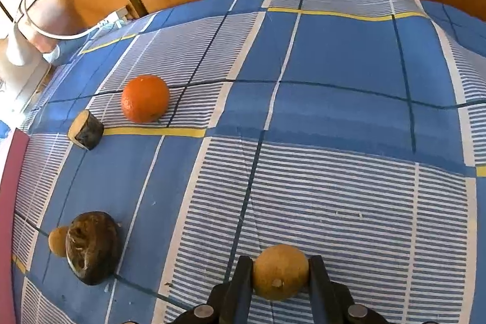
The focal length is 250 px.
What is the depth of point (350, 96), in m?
0.15
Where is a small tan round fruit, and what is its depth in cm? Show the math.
Pixel: (281, 269)
Edges: (280, 244), (280, 300)
Size in pixels = 300 − 244 = 56 px
True size ≈ 2.5 cm
Distance from the camera = focal length × true size / size in pixels = 250 × 2.5 / 56 = 11.2 cm
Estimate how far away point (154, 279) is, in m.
0.13
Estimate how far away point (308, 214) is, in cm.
13.1
